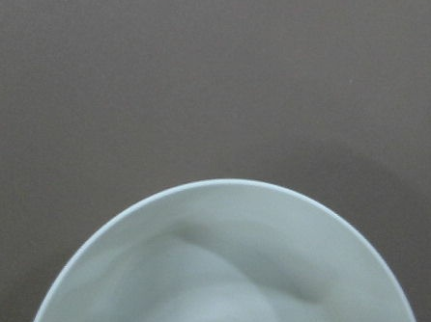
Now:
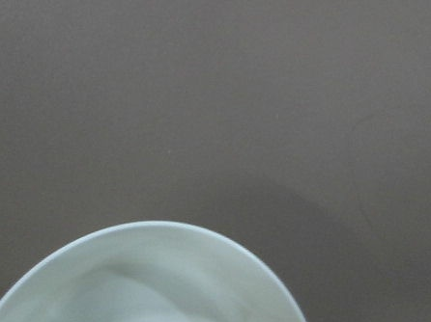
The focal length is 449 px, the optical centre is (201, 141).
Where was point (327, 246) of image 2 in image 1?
[410, 219]
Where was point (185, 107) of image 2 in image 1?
[254, 65]
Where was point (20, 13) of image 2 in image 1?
out of view
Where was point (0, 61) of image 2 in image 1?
[60, 14]
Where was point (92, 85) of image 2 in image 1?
[155, 40]
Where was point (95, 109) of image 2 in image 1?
[158, 66]
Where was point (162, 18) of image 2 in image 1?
out of view
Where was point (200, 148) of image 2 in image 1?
[271, 110]
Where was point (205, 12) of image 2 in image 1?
out of view
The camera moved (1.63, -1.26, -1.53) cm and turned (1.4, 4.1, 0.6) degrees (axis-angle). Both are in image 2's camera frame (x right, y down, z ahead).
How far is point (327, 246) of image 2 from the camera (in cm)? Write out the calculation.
Match in image 1: (410, 219)
Lens distortion: small
Corrected for the turn = (410, 219) rotated by (-1.4, -4.1, -0.6) degrees = (374, 226)
Shift in x = 374 − 327 = 47 px
Pixels from centre = 374 − 201 = 173 px
Depth = (focal length × move right − pixels from centre × move ahead) / shift = (449 × 1.63 − 173 × (-1.53)) / 47 = (731.87 − (-264.69)) / 47 = 996.56 / 47 = 21.2 cm
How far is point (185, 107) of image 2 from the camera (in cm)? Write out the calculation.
Match in image 1: (254, 65)
Lens distortion: small
Corrected for the turn = (254, 65) rotated by (-1.4, -4.1, -0.6) degrees = (221, 76)
Shift in x = 221 − 185 = 36 px
Pixels from centre = 221 − 201 = 20 px
Depth = (focal length × move right − pixels from centre × move ahead) / shift = (449 × 1.63 − 20 × (-1.53)) / 36 = (731.87 − (-30.6)) / 36 = 762.47 / 36 = 21.2 cm
